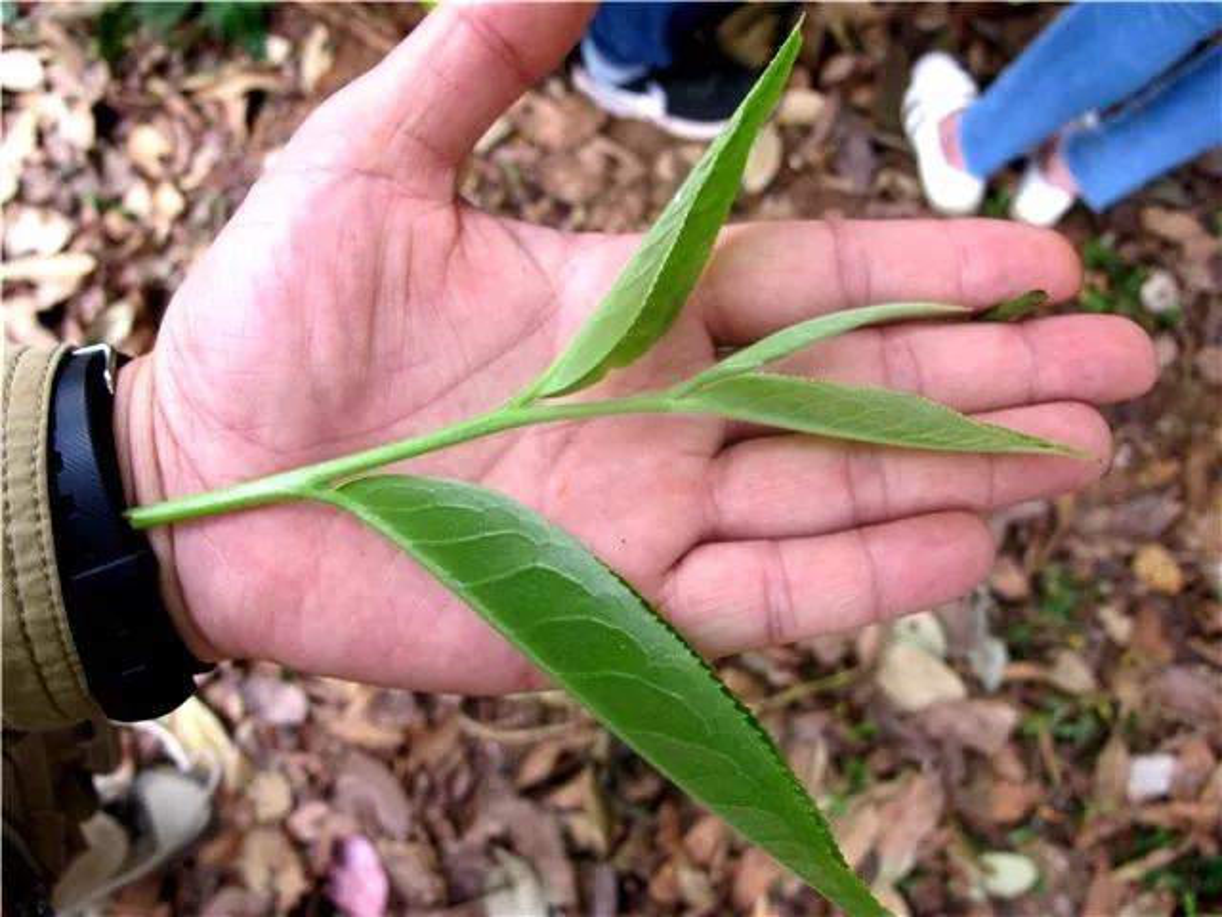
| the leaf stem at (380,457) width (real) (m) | 0.004 |
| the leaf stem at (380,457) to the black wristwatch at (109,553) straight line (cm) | 5.2 |
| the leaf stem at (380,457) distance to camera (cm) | 36.6 |
